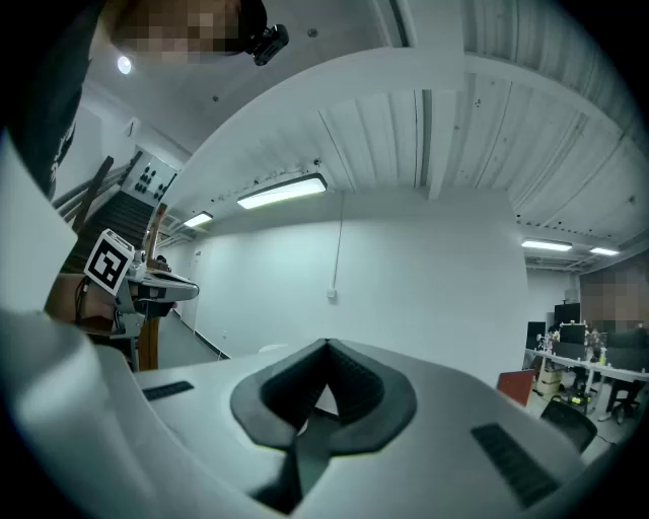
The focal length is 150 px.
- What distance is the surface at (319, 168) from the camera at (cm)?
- 162 centimetres
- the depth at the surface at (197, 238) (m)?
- 3.66 metres
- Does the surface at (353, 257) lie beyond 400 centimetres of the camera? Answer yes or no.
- no
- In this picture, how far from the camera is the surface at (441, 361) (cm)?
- 101 centimetres
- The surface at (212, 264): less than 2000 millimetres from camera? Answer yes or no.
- no
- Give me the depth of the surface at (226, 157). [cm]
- 146 centimetres
